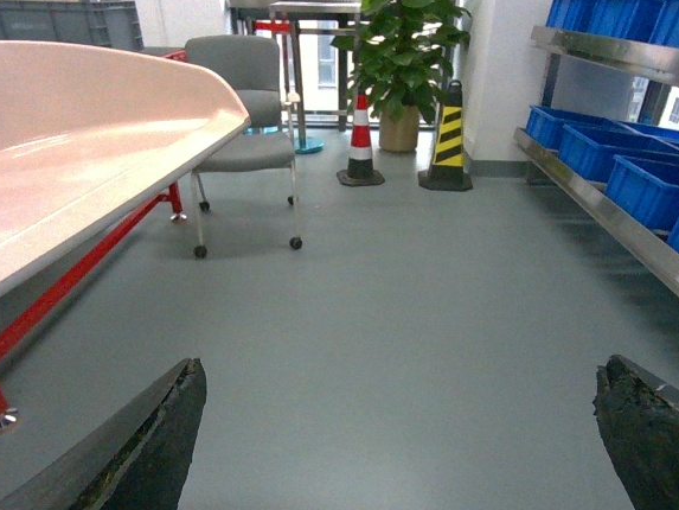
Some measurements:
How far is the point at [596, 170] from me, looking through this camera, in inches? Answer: 83
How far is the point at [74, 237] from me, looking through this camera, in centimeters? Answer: 21
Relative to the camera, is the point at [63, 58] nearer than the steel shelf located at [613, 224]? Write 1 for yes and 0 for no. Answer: 1
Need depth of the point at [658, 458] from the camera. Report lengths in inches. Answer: 3
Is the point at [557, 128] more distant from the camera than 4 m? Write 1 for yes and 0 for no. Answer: 0
